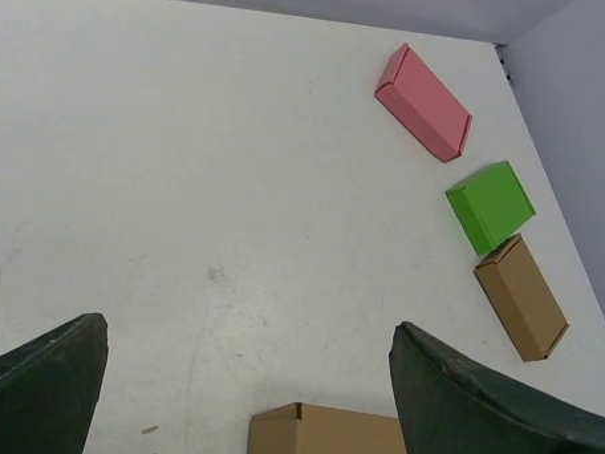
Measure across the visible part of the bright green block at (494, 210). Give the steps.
Actual size ≈ 8.6 cm
Edge pixels: (475, 174), (508, 236)
Size in pixels = sqrt((508 - 475)^2 + (236 - 174)^2) = 70 px
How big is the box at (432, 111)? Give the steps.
Actual size ≈ 13.4 cm
Edge pixels: (386, 65), (464, 143)
Size in pixels = sqrt((464 - 386)^2 + (143 - 65)^2) = 110 px
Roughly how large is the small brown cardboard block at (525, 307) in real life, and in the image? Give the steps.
Actual size ≈ 13.6 cm
Edge pixels: (496, 251), (550, 353)
Size in pixels = sqrt((550 - 496)^2 + (353 - 251)^2) = 115 px
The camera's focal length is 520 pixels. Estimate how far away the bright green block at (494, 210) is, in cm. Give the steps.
Depth = focal length * actual size / size in pixels = 520 * 8.6 / 70 = 63.9 cm
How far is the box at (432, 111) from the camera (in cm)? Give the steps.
Depth = focal length * actual size / size in pixels = 520 * 13.4 / 110 = 63.3 cm
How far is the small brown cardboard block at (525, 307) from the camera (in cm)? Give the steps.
Depth = focal length * actual size / size in pixels = 520 * 13.6 / 115 = 61.5 cm
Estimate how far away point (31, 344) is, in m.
0.118
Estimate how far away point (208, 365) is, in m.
0.396
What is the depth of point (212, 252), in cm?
42.6
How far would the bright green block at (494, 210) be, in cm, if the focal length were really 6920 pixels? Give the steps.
Depth = focal length * actual size / size in pixels = 6920 * 8.6 / 70 = 850.2 cm
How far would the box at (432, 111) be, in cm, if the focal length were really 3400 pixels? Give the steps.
Depth = focal length * actual size / size in pixels = 3400 * 13.4 / 110 = 414.2 cm
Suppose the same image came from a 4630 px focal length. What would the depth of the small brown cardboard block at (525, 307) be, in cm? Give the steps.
Depth = focal length * actual size / size in pixels = 4630 * 13.6 / 115 = 547.5 cm
